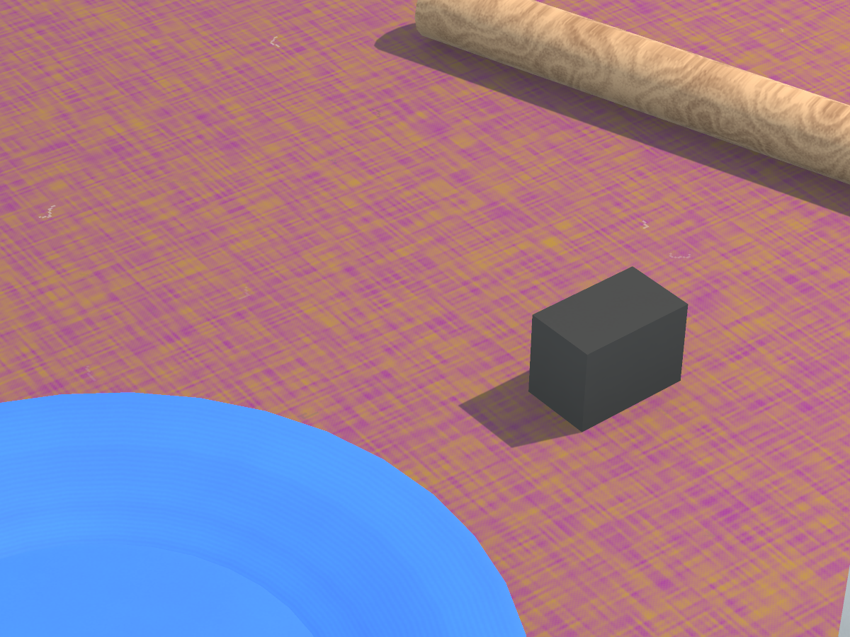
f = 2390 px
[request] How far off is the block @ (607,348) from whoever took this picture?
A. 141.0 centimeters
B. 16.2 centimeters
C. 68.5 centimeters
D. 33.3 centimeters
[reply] C.
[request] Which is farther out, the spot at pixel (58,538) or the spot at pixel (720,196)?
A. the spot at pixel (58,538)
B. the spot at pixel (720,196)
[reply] B.
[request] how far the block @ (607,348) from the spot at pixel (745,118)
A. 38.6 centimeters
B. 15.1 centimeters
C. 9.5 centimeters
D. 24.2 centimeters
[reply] B.
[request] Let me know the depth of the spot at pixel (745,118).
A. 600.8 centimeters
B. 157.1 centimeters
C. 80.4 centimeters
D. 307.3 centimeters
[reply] C.
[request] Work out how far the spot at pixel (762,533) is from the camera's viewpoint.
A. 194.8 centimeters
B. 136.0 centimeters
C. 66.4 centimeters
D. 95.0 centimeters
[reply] C.
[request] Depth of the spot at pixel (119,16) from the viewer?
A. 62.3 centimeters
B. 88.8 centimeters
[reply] B.
